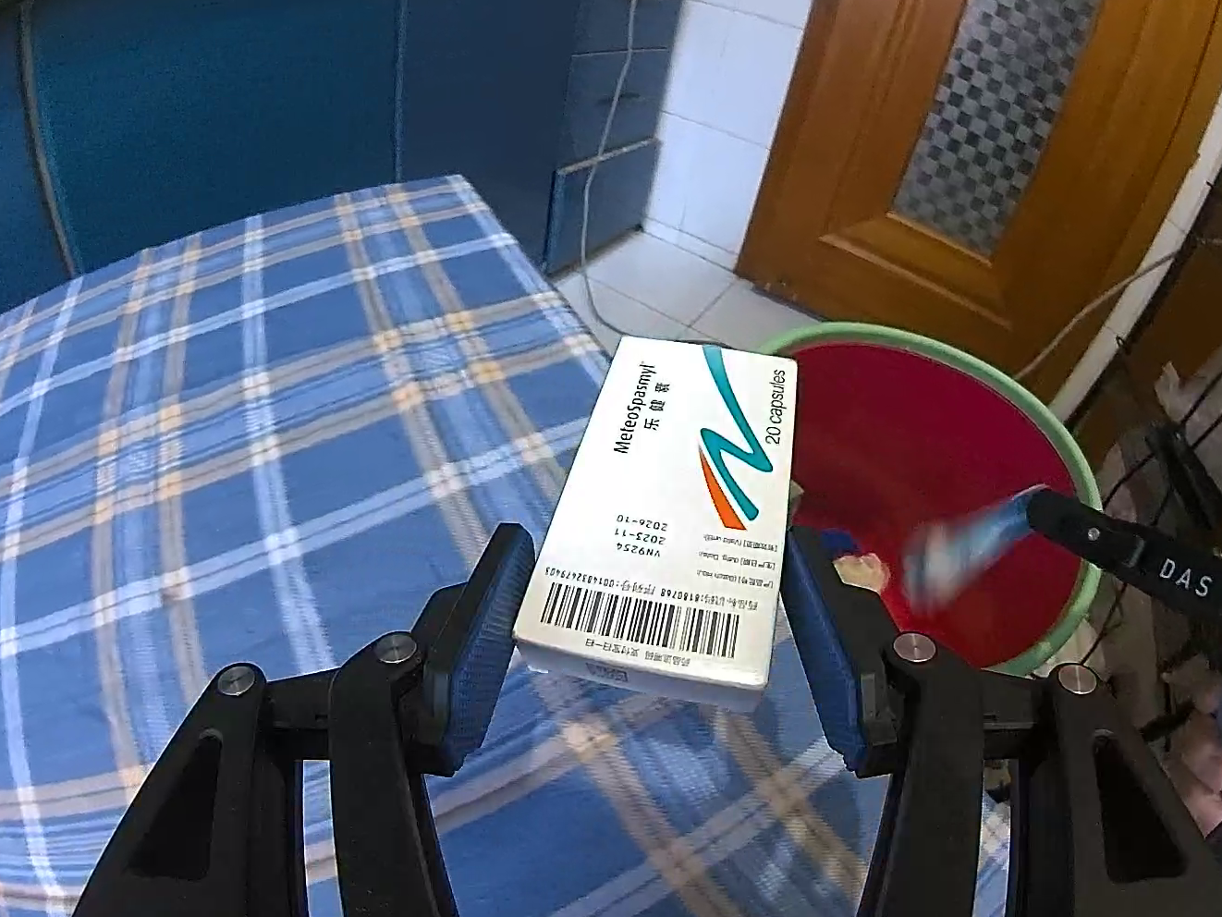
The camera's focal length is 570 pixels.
[request] If the camera swivels sideways, in which direction, left or right, is the blue check cloth at (213,451) lost before it is ever centred?
[reply] right
[request] Where should a text box go to avoid covering the blue check cloth at (213,451), left or right?
[reply] right
